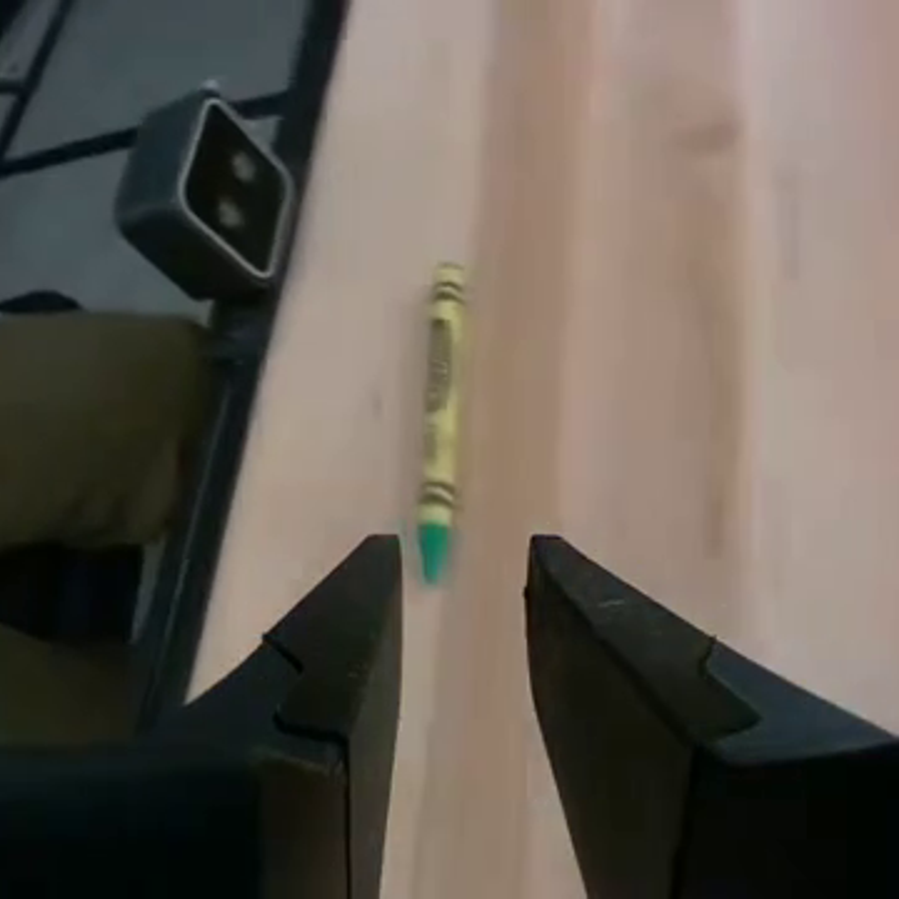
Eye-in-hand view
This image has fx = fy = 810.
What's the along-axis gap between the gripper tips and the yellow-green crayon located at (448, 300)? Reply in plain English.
The gripper's remaining advance to be level with the yellow-green crayon located at (448, 300) is 13.3 centimetres.
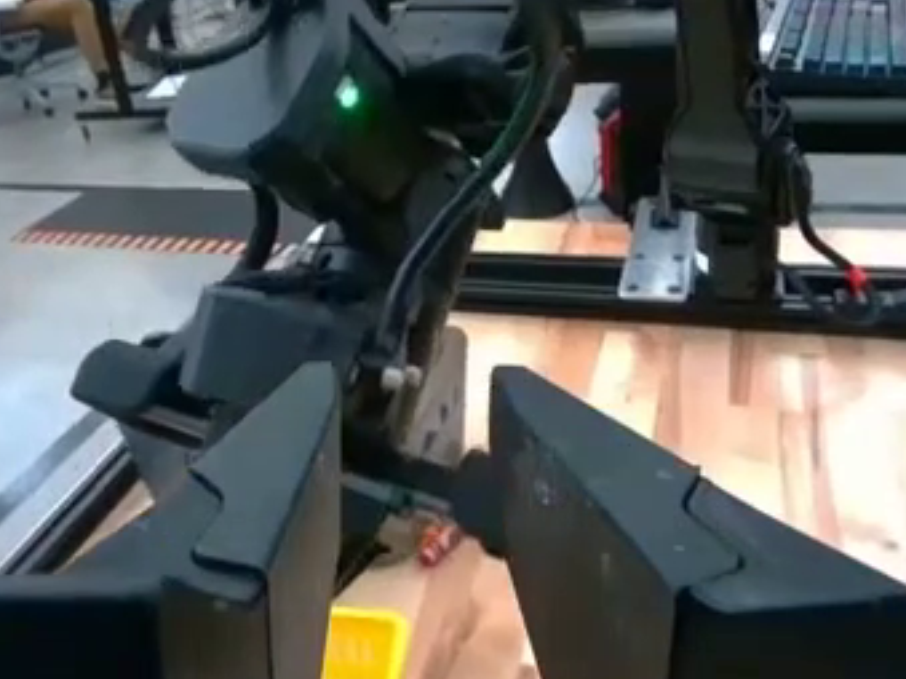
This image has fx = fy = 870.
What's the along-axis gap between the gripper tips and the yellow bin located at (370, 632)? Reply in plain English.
The gripper's remaining advance to be level with the yellow bin located at (370, 632) is 20.1 centimetres.
